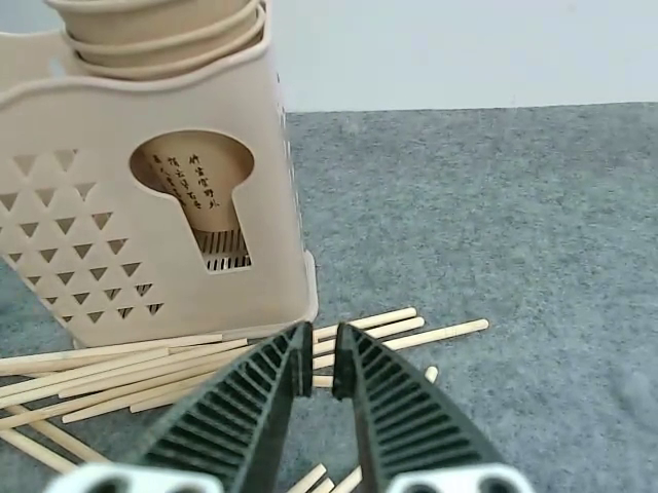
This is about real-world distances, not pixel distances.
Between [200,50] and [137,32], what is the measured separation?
0.066 feet

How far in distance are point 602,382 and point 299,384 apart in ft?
0.587

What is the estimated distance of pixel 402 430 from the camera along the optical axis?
0.090 meters

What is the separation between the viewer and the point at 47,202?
19.1 cm

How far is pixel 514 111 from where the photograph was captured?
433mm

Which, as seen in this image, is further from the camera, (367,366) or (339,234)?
(339,234)

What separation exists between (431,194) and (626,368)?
17.2 centimetres

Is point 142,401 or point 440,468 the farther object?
point 142,401

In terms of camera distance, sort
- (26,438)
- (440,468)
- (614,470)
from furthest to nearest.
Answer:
(26,438) > (614,470) > (440,468)

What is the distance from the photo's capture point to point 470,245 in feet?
1.007

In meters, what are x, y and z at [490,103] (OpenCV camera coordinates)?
(0.142, -0.136, 0.440)

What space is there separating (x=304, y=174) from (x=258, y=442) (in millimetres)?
315

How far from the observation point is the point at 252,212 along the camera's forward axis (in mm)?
206

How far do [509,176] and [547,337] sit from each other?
0.152 meters

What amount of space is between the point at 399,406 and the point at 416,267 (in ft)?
0.672

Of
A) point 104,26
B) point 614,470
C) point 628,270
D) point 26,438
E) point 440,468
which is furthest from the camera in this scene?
point 628,270

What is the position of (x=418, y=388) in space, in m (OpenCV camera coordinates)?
(0.017, 0.031, 0.102)

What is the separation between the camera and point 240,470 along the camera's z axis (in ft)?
0.258

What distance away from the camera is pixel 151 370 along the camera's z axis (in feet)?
0.803

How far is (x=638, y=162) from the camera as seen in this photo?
36.0cm

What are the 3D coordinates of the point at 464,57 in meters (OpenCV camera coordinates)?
(0.110, -0.170, 0.415)

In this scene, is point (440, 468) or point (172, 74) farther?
point (172, 74)

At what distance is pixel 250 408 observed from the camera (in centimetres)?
9.7
